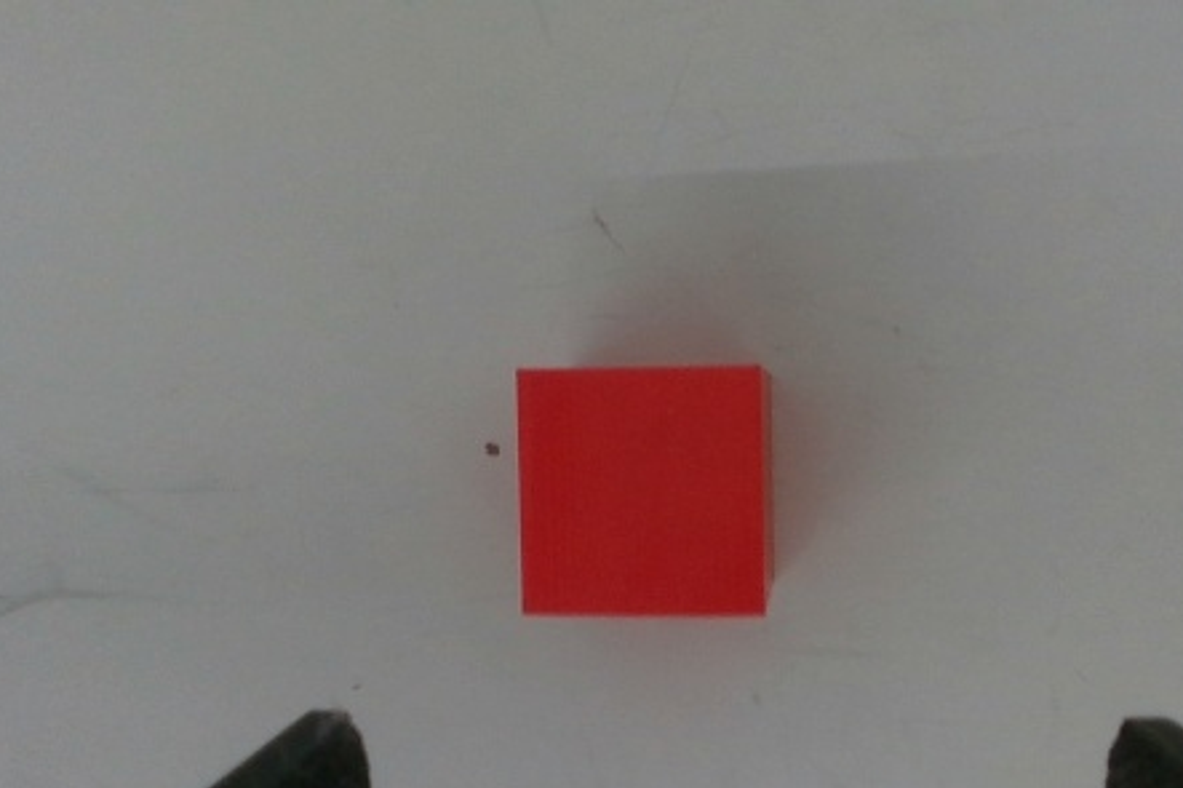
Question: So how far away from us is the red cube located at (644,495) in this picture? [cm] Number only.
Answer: 24.3

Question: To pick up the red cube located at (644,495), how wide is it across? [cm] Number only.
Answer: 5.1

